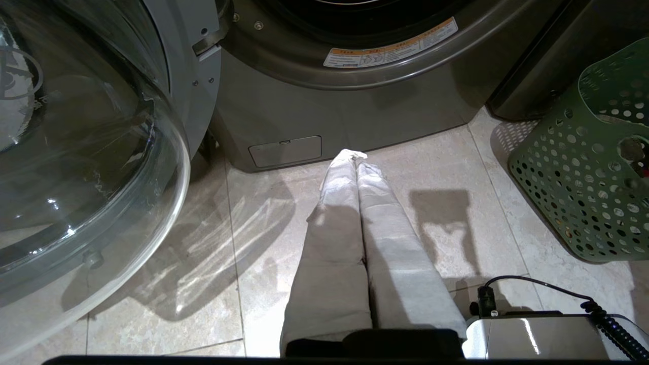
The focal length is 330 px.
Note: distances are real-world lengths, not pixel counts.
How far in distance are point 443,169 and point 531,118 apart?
0.969ft

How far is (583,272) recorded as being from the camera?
74.8 cm

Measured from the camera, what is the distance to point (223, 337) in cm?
69.7

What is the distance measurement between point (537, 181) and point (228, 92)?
0.694 m

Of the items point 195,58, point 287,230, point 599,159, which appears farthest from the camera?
point 287,230

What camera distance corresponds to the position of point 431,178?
83.5 centimetres

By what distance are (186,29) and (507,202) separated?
786 millimetres

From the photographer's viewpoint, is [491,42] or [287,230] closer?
[491,42]

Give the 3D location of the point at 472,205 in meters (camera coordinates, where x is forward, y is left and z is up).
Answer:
(0.808, -0.359, -0.046)

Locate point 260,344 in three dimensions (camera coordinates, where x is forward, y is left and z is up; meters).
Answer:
(0.692, 0.140, -0.334)

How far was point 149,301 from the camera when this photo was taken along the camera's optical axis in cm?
72.2

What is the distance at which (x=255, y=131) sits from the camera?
2.119 ft

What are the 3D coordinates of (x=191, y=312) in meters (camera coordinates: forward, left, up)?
(0.715, 0.295, -0.273)

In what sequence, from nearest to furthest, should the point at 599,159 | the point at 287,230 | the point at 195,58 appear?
the point at 195,58, the point at 599,159, the point at 287,230

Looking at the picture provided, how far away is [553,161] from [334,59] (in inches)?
19.71

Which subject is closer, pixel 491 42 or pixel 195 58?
pixel 195 58

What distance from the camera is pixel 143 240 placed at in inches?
12.89

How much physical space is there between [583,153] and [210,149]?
806 mm

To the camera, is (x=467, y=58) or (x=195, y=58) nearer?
(x=195, y=58)

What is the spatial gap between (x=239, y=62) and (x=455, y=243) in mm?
611

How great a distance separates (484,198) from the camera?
0.816 meters

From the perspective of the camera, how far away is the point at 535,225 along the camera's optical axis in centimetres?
78.9

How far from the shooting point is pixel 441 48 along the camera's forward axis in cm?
57.8
